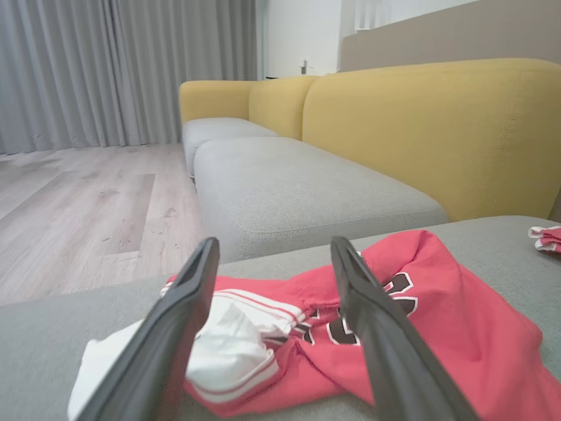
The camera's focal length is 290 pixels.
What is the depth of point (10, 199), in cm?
163.3
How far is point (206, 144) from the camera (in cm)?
138.4
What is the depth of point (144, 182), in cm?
191.9
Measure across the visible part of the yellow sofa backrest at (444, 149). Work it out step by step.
Physical size ~ 42.7 cm
Edge pixels: (442, 63), (447, 213)
Size in pixels = sqrt((447 - 442)**2 + (213 - 63)**2) = 150 px
